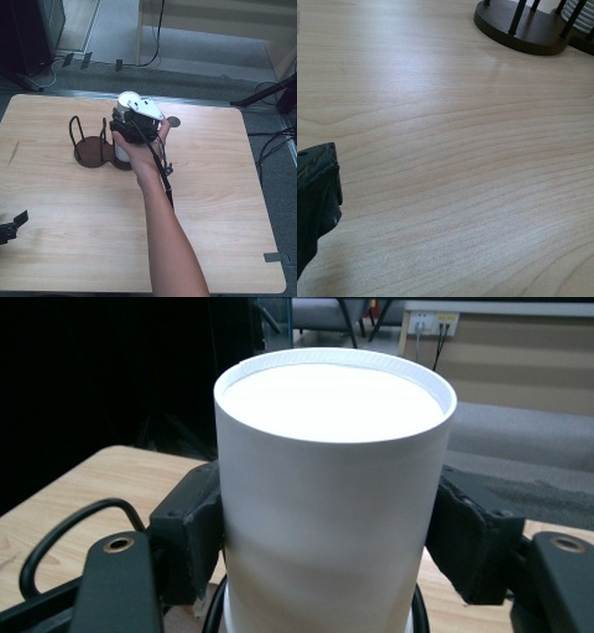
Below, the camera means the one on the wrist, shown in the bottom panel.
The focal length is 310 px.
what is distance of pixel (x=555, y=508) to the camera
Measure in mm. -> 1253 mm
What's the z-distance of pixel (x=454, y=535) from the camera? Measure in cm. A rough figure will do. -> 8 cm
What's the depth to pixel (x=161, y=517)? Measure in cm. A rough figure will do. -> 7 cm
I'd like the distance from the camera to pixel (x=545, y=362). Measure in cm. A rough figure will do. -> 113 cm
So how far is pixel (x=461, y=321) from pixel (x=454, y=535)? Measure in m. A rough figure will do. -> 1.32 m
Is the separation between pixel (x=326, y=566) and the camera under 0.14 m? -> yes
